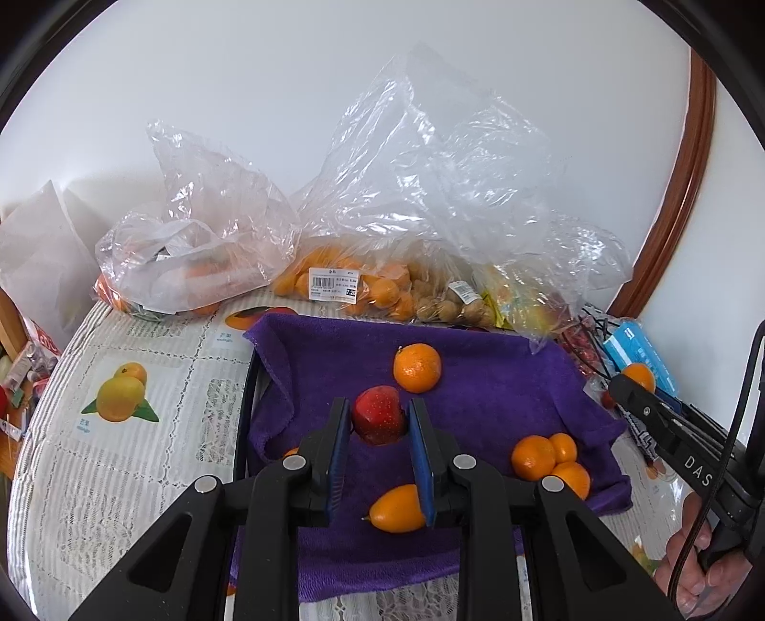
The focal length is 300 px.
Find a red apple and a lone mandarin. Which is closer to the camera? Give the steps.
Red apple: pixel (378, 414), depth ≈ 10.7 cm
Lone mandarin: pixel (416, 368), depth ≈ 24.1 cm
Compare the depths: 10.7 < 24.1
Closer: red apple
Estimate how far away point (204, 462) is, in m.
0.169
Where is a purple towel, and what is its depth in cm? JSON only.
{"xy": [478, 382], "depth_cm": 29.0}
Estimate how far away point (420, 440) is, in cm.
9.0
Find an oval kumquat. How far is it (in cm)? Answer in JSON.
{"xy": [396, 508], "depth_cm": 15.6}
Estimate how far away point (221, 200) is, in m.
0.177
